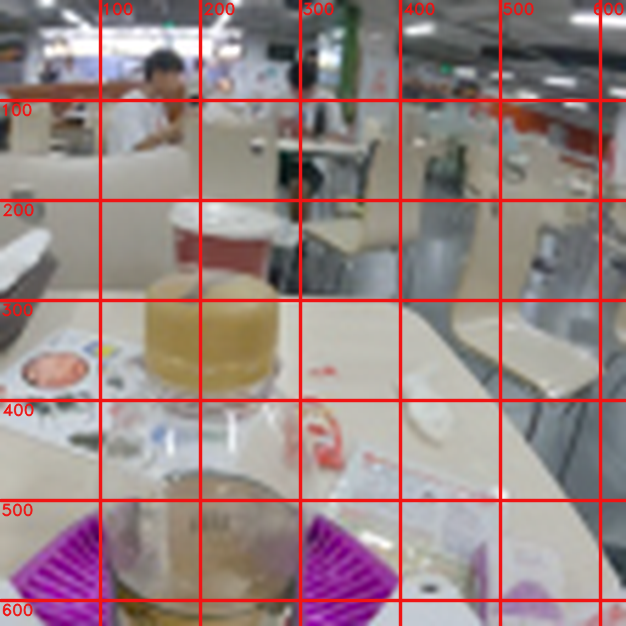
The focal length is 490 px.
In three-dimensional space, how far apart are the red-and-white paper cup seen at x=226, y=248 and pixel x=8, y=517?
Looks like 0.8 ft.

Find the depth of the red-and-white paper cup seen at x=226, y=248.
The depth is 1.2 ft.

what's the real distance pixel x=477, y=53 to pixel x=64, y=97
About 21.2 ft apart.

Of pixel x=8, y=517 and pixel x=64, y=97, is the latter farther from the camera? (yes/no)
yes

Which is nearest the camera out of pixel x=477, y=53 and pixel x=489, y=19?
Pixel x=489, y=19 is closest.

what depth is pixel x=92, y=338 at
Looks like 1.4 ft.

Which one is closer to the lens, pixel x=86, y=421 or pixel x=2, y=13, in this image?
I'd say pixel x=86, y=421.

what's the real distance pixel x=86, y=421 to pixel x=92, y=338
I'd say 0.4 ft.

